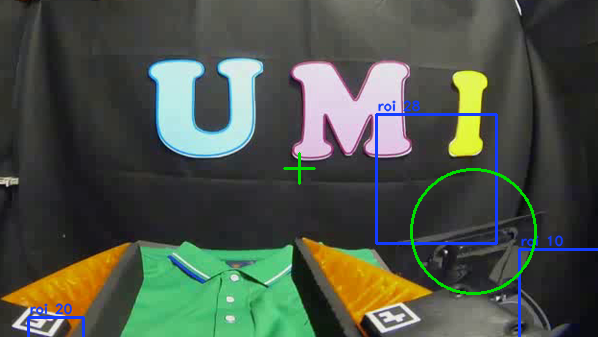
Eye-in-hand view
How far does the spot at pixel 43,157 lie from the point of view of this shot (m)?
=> The spot at pixel 43,157 sits about 0.781m away.
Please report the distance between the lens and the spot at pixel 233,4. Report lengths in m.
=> That's 0.823m.
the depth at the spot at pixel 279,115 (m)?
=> About 0.891m.
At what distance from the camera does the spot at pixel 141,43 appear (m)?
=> 0.796m from the camera.
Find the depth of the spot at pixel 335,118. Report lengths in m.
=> 0.911m from the camera.
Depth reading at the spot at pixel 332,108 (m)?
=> The spot at pixel 332,108 sits about 0.906m away.
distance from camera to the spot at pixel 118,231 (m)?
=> It's 0.883m away.
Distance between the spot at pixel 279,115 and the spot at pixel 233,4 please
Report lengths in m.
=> I get 0.424m.
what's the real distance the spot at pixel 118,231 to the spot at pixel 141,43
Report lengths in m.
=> Somewhere around 0.703m.
